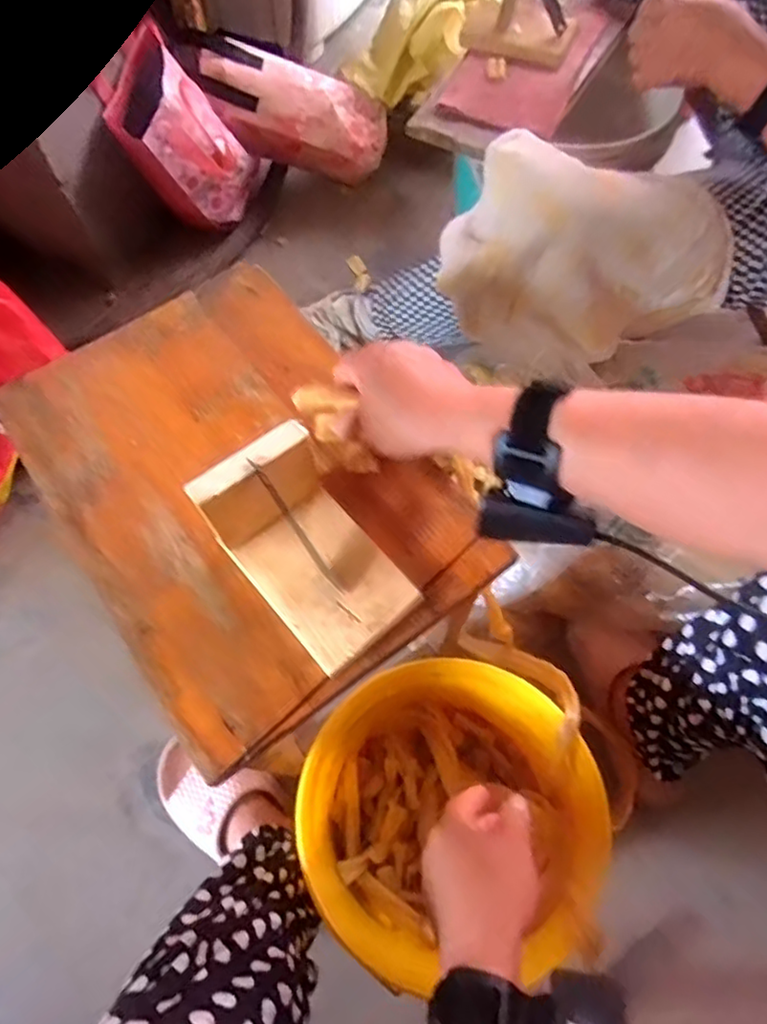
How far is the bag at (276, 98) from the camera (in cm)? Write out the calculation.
Edges: (190, 72), (386, 146)
Actual size ≈ 36.5 cm
Apparent size = √((386 − 190)² + (146 − 72)²) = 210 px
Focal length ≈ 630 px
Depth = focal length × actual size ÷ apparent size = 630 × 36.5 ÷ 210 = 109.5 cm
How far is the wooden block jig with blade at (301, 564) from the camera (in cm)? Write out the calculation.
Edges: (237, 450), (372, 643)
Actual size ≈ 14.2 cm
Apparent size = √((372 − 237)² + (643 − 450)²) = 236 px
Depth = focal length × actual size ÷ apparent size = 630 × 14.2 ÷ 236 = 37.9 cm
